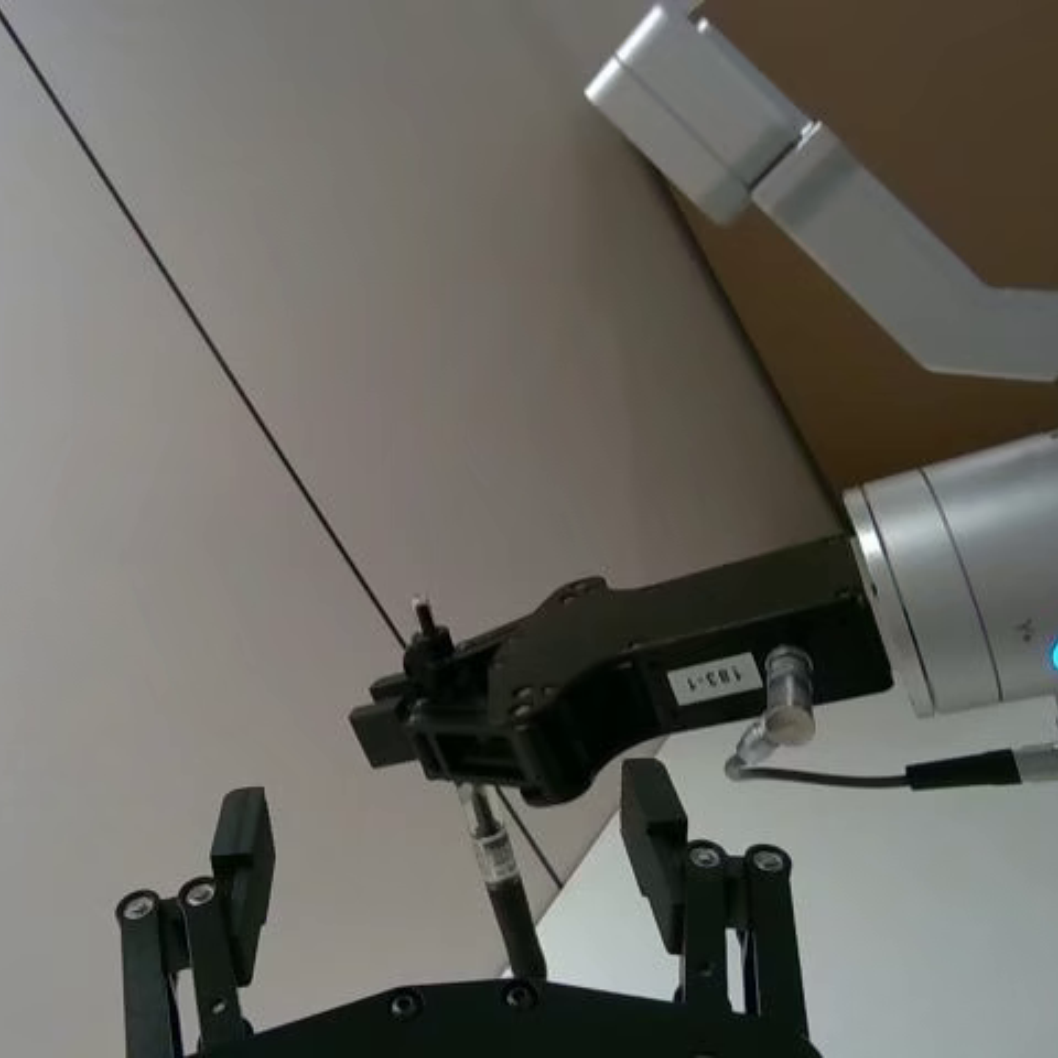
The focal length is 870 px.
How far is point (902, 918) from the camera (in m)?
0.44
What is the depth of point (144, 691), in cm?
48.3
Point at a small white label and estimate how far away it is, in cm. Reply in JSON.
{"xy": [721, 677], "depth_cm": 21.1}
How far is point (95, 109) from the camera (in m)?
0.56
